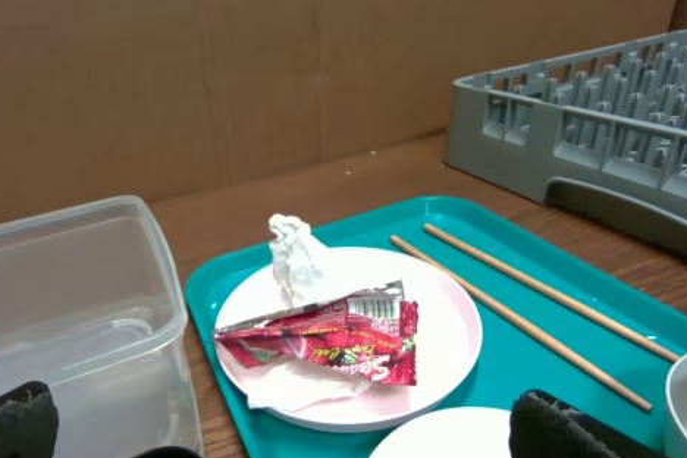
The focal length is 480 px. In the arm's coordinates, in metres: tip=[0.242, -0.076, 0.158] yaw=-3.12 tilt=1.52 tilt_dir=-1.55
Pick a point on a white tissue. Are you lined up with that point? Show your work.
White tissue: at (295, 254)
Where the gripper would land if lowered straight down: below the image
Error right in the image ≈ -0.001 m
Error up in the image ≈ 0.207 m
Image right, in the arm's axes = (cos(yaw), sin(yaw)) = (cos(-3.12), sin(-3.12)) = (-1.000, -0.022)
Image up, in the arm's axes = (-sin(yaw), cos(yaw)) = (0.022, -1.000)
Move = error right * image right + error up * image up = -0.001 * (-1.000, -0.022) + 0.207 * (0.022, -1.000) = (0.006, -0.207) m
Goal = tip + move = (0.242, -0.076) + (0.006, -0.207) = (0.248, -0.283) m
Length of the move = sqrt(0.006^2 + (-0.207)^2) = 0.207 m
Lined up (within 0.02 m)? 0.207 >= 0.02, so no
